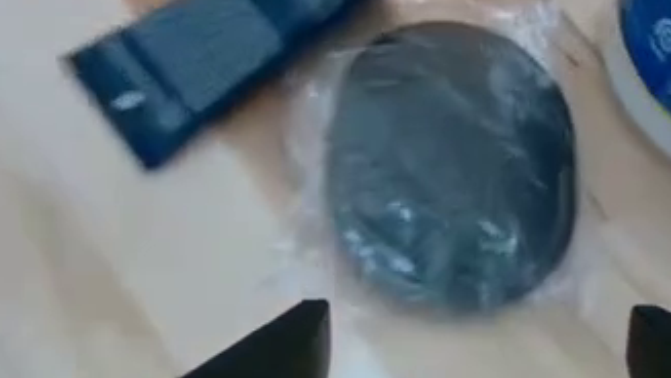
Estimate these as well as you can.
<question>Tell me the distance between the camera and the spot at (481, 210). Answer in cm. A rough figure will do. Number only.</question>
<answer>19</answer>
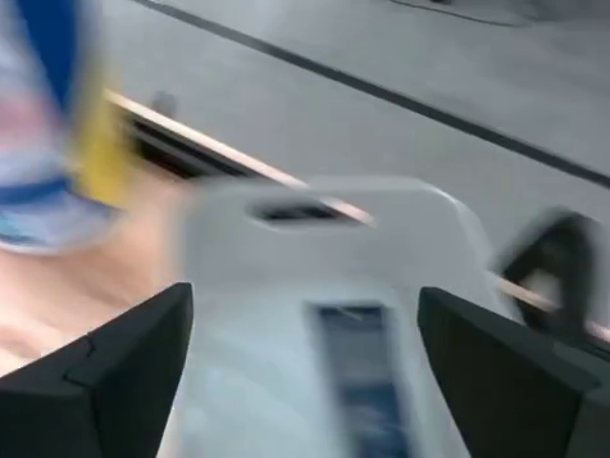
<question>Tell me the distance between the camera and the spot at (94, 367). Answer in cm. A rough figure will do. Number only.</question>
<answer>6</answer>
